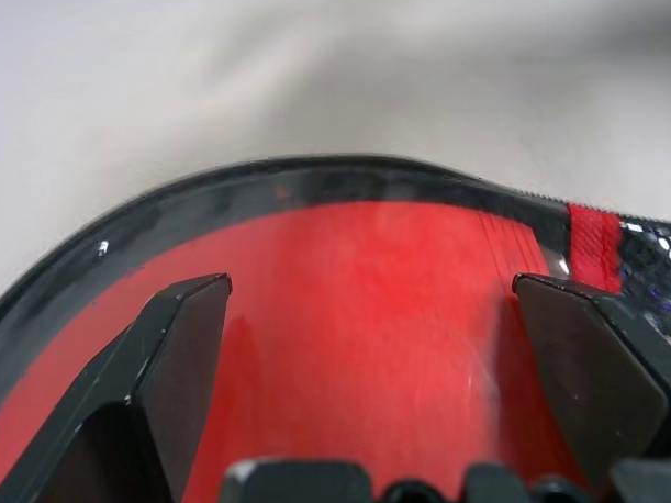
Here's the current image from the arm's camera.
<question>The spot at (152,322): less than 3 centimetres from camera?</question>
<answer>no</answer>
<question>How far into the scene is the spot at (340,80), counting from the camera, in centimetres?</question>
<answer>18.9</answer>
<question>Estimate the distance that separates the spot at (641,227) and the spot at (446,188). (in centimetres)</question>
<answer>4.9</answer>
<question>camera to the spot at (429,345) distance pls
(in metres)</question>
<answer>0.105</answer>
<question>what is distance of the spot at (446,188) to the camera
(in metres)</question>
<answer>0.120</answer>
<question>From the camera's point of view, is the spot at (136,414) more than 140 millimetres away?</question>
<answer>no</answer>
